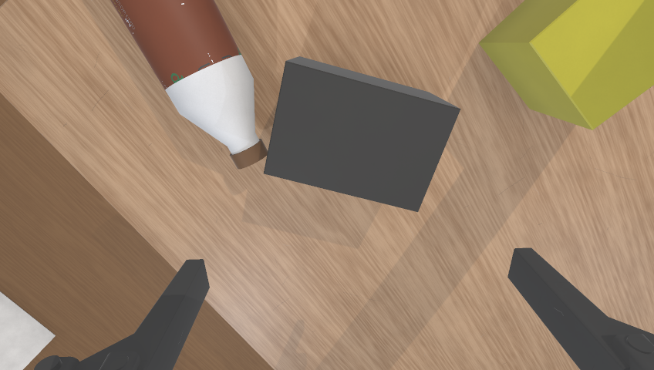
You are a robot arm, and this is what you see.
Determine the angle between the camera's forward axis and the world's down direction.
approx. 23 deg
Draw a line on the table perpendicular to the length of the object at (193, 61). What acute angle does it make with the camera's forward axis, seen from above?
approx. 66 deg
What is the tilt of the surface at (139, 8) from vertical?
approx. 80 deg
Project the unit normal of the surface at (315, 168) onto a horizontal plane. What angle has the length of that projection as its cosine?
approx. 90 deg
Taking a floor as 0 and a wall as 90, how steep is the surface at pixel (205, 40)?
approx. 41 deg
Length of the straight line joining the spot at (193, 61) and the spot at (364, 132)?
approx. 13 cm
